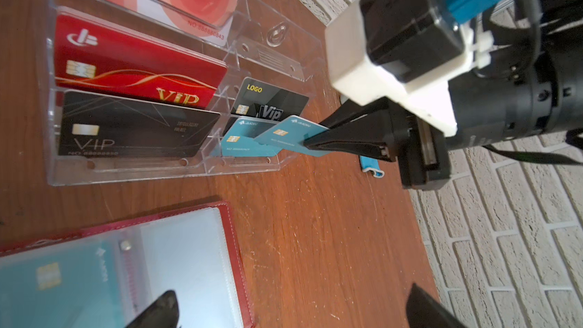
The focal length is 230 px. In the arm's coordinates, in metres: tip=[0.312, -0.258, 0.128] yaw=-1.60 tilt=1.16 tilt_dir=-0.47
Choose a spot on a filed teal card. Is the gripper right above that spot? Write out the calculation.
Filed teal card: at (241, 141)
Spot straight below the gripper: (175, 304)
Gap right in the picture ≈ 0.019 m
Gap up in the picture ≈ 0.127 m
Picture right, in the arm's axes = (cos(yaw), sin(yaw)) = (cos(-1.60), sin(-1.60)) = (-0.029, -1.000)
Picture up, in the arm's axes = (-sin(yaw), cos(yaw)) = (1.000, -0.029)
Move = gap right × picture right + gap up × picture up = 0.019 × (-0.029, -1.000) + 0.127 × (1.000, -0.029) = (0.126, -0.023) m
Goal = tip + move = (0.312, -0.258) + (0.126, -0.023) = (0.438, -0.281) m
Length of the move = √(0.126² + (-0.023)²) = 0.128 m
Lined up (within 0.02 m)? 0.128 ≥ 0.02, so no
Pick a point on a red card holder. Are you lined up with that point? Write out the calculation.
Red card holder: at (234, 238)
Spot straight below the gripper: (175, 304)
Gap right in the picture ≈ 0.037 m
Gap up in the picture ≈ 0.048 m
Picture right, in the arm's axes = (cos(yaw), sin(yaw)) = (cos(-1.60), sin(-1.60)) = (-0.029, -1.000)
Picture up, in the arm's axes = (-sin(yaw), cos(yaw)) = (1.000, -0.029)
Move = gap right × picture right + gap up × picture up = 0.037 × (-0.029, -1.000) + 0.048 × (1.000, -0.029) = (0.047, -0.038) m
Goal = tip + move = (0.312, -0.258) + (0.047, -0.038) = (0.359, -0.296) m
Length of the move = √(0.047² + (-0.038)²) = 0.060 m
Lined up (within 0.02 m)? 0.060 ≥ 0.02, so no
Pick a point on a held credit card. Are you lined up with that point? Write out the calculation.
Held credit card: at (291, 137)
Spot straight below the gripper: (175, 304)
Gap right in the picture ≈ 0.048 m
Gap up in the picture ≈ 0.125 m
Picture right, in the arm's axes = (cos(yaw), sin(yaw)) = (cos(-1.60), sin(-1.60)) = (-0.029, -1.000)
Picture up, in the arm's axes = (-sin(yaw), cos(yaw)) = (1.000, -0.029)
Move = gap right × picture right + gap up × picture up = 0.048 × (-0.029, -1.000) + 0.125 × (1.000, -0.029) = (0.124, -0.052) m
Goal = tip + move = (0.312, -0.258) + (0.124, -0.052) = (0.436, -0.310) m
Length of the move = √(0.124² + (-0.052)²) = 0.134 m
Lined up (within 0.02 m)? 0.134 ≥ 0.02, so no
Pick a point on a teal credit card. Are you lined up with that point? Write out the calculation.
Teal credit card: at (50, 281)
Spot straight below the gripper: (175, 304)
Gap right in the picture ≈ -0.070 m
Gap up in the picture ≈ 0.010 m
Picture right, in the arm's axes = (cos(yaw), sin(yaw)) = (cos(-1.60), sin(-1.60)) = (-0.029, -1.000)
Picture up, in the arm's axes = (-sin(yaw), cos(yaw)) = (1.000, -0.029)
Move = gap right × picture right + gap up × picture up = -0.070 × (-0.029, -1.000) + 0.010 × (1.000, -0.029) = (0.012, 0.070) m
Goal = tip + move = (0.312, -0.258) + (0.012, 0.070) = (0.324, -0.188) m
Length of the move = √(0.012² + 0.070²) = 0.071 m
Lined up (within 0.02 m)? 0.071 ≥ 0.02, so no
